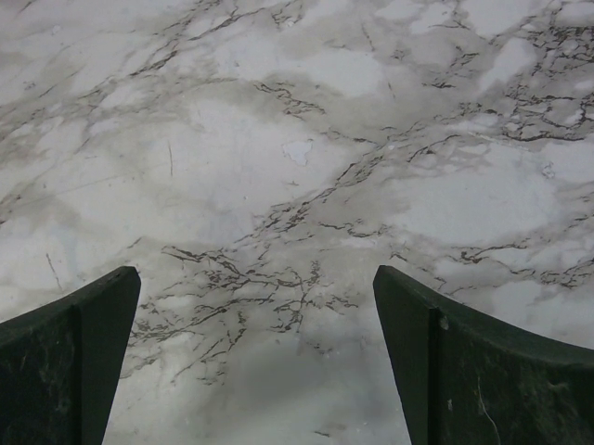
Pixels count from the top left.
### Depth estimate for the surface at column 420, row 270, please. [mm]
Looks like 196 millimetres.

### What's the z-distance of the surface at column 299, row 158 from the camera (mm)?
212 millimetres.

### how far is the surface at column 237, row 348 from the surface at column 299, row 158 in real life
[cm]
I'd say 10.0 centimetres.

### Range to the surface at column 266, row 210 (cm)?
Its depth is about 20.5 centimetres.

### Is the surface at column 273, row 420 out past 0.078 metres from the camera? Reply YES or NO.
YES

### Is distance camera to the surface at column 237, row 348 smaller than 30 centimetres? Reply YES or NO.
YES

